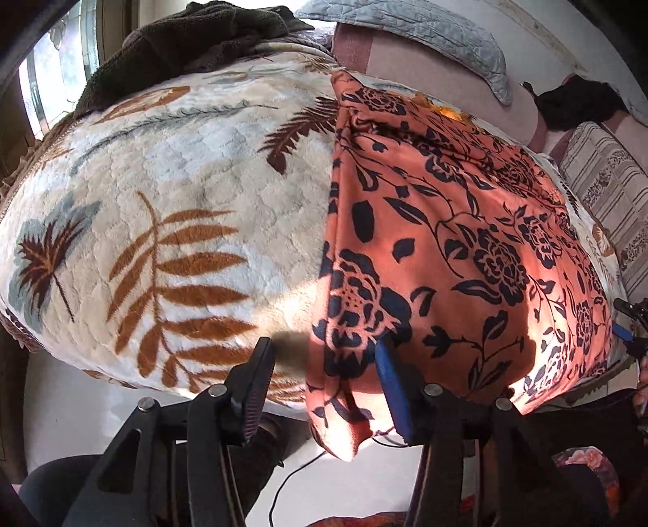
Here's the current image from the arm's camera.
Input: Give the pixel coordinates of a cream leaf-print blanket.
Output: (182, 194)
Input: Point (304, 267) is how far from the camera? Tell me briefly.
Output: 13.8 cm, roughly.
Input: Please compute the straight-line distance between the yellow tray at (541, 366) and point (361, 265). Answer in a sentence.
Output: I can't find the yellow tray in this picture.
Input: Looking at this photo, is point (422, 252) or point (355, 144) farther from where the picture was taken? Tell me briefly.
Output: Looks like point (355, 144).
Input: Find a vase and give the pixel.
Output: I can't answer that: there isn't a vase in the photo.
